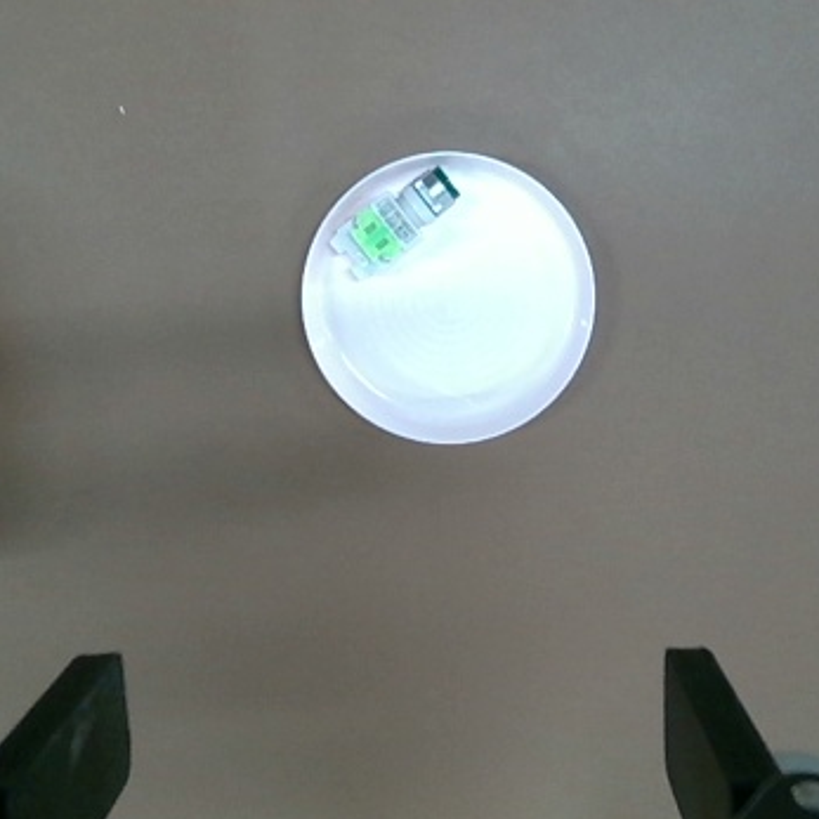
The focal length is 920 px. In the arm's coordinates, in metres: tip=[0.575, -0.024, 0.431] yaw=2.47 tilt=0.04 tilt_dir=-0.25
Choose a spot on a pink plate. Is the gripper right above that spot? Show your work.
Pink plate: pixel (475, 355)
Where the gripper would land: (458, 339)
Gap right in the image ~ 0.011 m
Gap up in the image ~ -0.010 m
Image right, in the arm's axes = (cos(yaw), sin(yaw)) = (cos(2.47), sin(2.47)) = (-0.783, 0.622)
Image up, in the arm's axes = (-sin(yaw), cos(yaw)) = (-0.622, -0.783)
Move = gap right * image right + gap up * image up = 0.011 * (-0.783, 0.622) + (-0.010) * (-0.622, -0.783) = (-0.002, 0.015) m
New position = tip + move = (0.575, -0.024) + (-0.002, 0.015) = (0.573, -0.009) m
Distance to move = sqrt((-0.002)**2 + 0.015**2) = 0.015 m
Lined up (within 0.02 m)? 0.015 < 0.02, so yes
